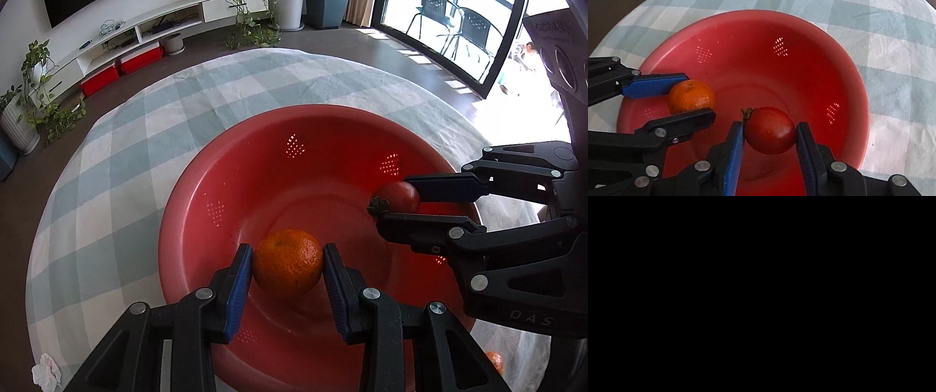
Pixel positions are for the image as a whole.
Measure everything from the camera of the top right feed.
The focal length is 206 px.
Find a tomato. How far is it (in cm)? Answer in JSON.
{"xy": [770, 132], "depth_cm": 10.9}
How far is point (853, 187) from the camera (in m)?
0.064
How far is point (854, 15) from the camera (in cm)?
24.4
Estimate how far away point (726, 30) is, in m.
0.194
